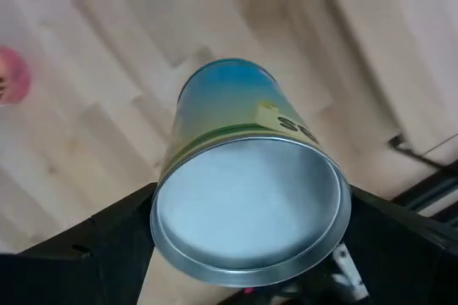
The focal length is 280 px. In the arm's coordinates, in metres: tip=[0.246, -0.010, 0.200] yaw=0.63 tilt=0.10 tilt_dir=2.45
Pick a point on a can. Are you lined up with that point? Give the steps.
Can: pixel (252, 207)
Where the gripper would land: (255, 200)
Gap right in the picture: about -0.002 m
Gap up in the picture: about 0.002 m
Picture right, in the arm's axes = (cos(yaw), sin(yaw)) = (cos(0.63), sin(0.63)) = (0.808, 0.589)
Picture up, in the arm's axes = (-sin(yaw), cos(yaw)) = (-0.589, 0.808)
Move = gap right * picture right + gap up * picture up = -0.002 * (0.808, 0.589) + 0.002 * (-0.589, 0.808) = (-0.003, 0.000) m
New position = tip + move = (0.246, -0.010) + (-0.003, 0.000) = (0.243, -0.010) m
Length of the move = sqrt((-0.003)^2 + 0.000^2) = 0.003 m
Lined up (within 0.02 m)? 0.003 < 0.02, so yes
